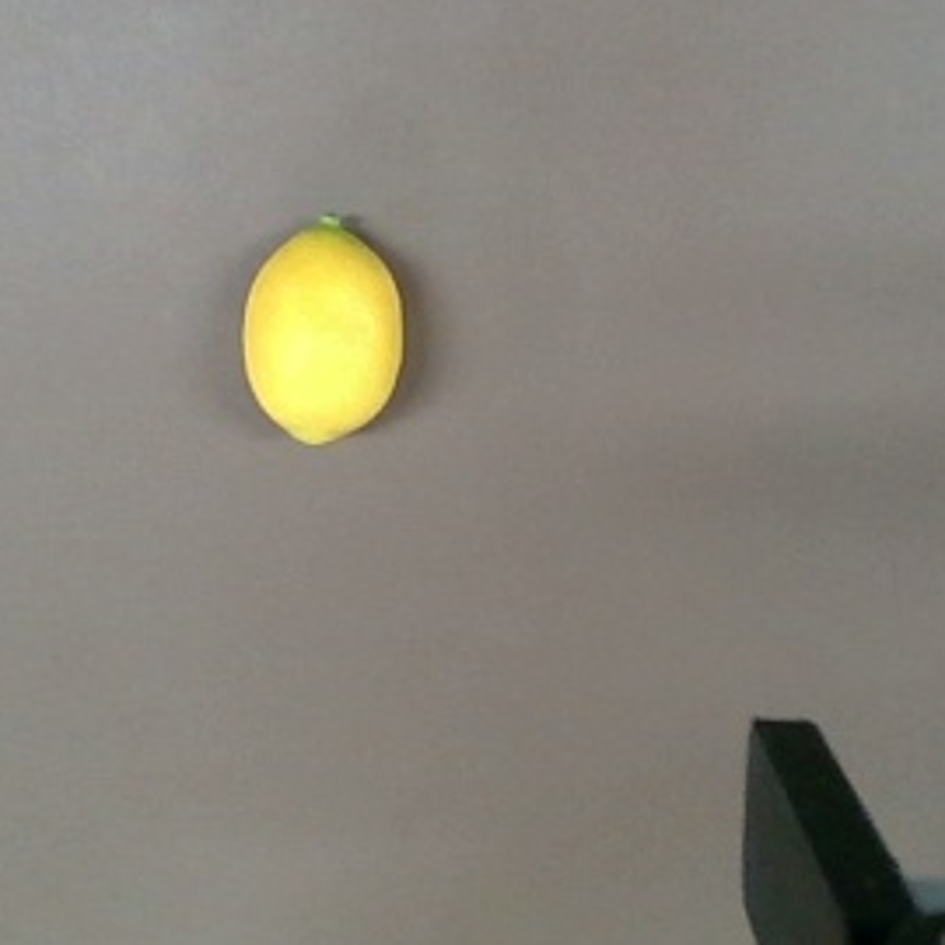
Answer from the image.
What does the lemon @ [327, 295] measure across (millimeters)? approximately 62 mm
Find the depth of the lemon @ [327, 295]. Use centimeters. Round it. approximately 54 cm
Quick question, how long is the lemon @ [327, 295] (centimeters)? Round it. approximately 9 cm
